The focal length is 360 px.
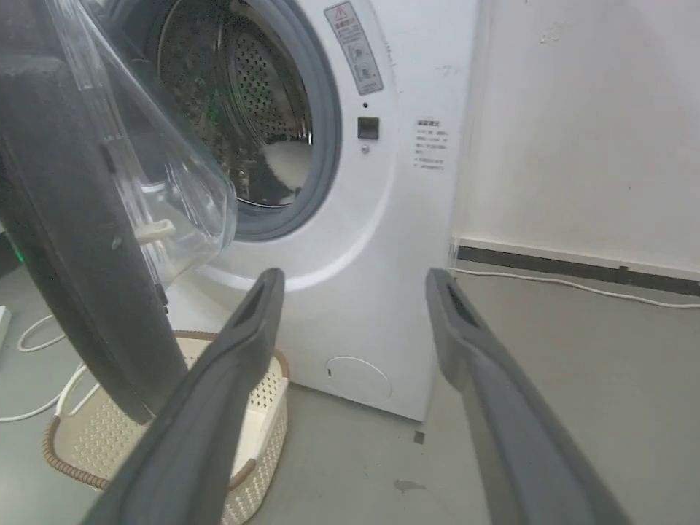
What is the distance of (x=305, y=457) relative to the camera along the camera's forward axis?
1.884ft

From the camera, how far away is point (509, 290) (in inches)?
35.16

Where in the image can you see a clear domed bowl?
[176, 183]

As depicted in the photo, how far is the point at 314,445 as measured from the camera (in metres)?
0.590

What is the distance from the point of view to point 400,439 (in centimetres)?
59.5

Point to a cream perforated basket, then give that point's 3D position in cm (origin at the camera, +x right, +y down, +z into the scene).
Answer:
[103,438], at (-37.9, 27.1, 53.4)

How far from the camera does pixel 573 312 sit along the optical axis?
2.686 ft

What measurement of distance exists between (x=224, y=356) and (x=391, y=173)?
0.328 meters

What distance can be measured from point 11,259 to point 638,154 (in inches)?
69.76

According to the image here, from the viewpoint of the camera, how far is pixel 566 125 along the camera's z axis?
0.741 m

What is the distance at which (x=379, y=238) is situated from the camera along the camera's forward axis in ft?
1.356

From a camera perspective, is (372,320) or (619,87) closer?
(372,320)

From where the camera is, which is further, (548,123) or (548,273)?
(548,273)

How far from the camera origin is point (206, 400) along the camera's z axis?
0.066 metres

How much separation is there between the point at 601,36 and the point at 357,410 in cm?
82.9

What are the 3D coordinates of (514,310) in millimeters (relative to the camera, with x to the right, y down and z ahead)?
(386, 112, 835)

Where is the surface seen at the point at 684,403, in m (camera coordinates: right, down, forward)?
(0.596, 0.252, 0.608)

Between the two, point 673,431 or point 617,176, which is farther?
point 617,176

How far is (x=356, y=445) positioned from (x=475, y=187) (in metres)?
0.645
